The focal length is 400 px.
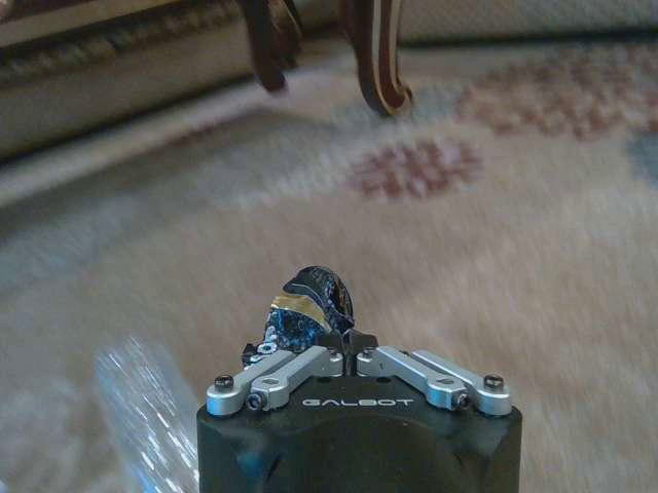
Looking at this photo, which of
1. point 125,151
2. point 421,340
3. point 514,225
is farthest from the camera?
point 125,151

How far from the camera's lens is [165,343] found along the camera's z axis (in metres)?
0.418

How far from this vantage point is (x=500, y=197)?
1.609 ft

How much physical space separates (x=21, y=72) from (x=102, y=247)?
119.0cm

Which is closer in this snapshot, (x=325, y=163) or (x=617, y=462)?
(x=617, y=462)

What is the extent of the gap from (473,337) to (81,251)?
63.9 cm

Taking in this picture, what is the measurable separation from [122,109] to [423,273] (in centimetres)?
160.7

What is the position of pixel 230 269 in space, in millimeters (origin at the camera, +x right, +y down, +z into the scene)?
(-117, 26, 506)

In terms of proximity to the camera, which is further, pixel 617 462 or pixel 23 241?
pixel 23 241

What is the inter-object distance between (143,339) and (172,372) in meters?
0.076

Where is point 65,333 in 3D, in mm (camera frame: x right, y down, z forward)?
(-311, 101, 480)

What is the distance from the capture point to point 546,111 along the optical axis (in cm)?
68.1

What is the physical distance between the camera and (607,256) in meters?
0.363

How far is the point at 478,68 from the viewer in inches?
40.15

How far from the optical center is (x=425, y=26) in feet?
4.324

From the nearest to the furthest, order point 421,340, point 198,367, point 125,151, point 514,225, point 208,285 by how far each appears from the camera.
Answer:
1. point 421,340
2. point 198,367
3. point 514,225
4. point 208,285
5. point 125,151

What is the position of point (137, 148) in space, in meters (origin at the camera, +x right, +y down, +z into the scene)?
(-0.575, -0.311, 1.236)

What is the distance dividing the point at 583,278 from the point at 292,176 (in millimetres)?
491

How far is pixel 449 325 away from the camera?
1.127ft

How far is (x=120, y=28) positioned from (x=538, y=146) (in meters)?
1.543

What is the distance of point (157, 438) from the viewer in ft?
1.051

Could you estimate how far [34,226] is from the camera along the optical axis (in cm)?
84.7
